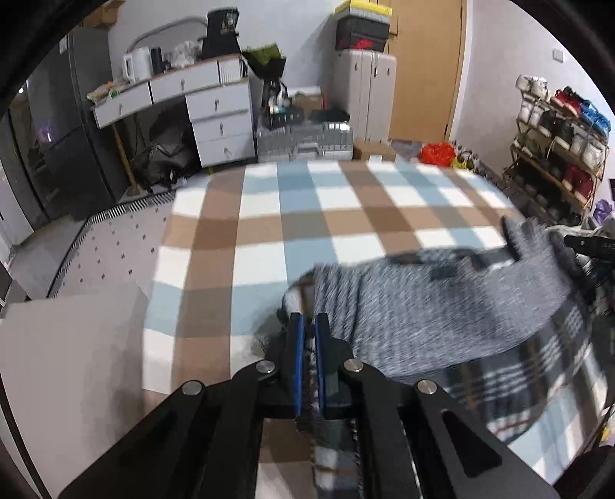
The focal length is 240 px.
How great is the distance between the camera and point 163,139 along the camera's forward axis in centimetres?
107.5

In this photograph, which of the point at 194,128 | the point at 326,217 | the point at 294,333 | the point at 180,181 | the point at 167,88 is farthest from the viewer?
the point at 180,181

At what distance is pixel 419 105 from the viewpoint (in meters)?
1.49

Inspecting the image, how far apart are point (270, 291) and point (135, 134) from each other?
68.94 inches

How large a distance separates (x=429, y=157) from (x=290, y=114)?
1.04m

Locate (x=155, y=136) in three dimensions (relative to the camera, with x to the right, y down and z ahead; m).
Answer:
(-0.988, -0.816, 1.155)

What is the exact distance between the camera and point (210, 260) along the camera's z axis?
0.28 meters

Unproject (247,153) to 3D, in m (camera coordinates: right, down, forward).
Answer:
(-0.329, -0.596, 1.190)

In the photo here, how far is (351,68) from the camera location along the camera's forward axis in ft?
2.95

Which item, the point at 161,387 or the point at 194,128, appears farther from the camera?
the point at 194,128

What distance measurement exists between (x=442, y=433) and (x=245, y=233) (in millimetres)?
310

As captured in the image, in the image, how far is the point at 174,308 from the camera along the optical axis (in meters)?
0.23

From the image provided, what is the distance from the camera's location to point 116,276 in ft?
2.57

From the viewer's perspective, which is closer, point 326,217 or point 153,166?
point 326,217

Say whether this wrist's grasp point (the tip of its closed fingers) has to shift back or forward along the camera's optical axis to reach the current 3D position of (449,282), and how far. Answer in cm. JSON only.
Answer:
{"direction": "forward", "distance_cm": 4.0}

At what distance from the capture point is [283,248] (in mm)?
299

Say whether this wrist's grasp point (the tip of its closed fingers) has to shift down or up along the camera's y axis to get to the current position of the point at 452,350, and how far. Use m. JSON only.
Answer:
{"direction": "down", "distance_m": 0.029}

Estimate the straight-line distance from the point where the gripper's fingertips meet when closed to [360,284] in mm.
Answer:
55

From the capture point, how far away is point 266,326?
8.82 inches

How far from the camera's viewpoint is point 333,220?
0.34 meters

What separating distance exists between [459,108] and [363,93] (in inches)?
50.32

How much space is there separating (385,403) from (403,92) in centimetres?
205.0

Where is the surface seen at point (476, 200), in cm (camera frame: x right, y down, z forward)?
(36.5, -13.0, 40.3)

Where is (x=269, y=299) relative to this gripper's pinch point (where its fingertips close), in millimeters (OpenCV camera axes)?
(-39, 6, 117)

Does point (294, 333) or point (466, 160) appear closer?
point (294, 333)

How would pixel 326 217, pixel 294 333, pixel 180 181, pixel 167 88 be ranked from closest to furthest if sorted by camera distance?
1. pixel 294 333
2. pixel 326 217
3. pixel 167 88
4. pixel 180 181

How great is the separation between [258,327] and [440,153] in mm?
1721
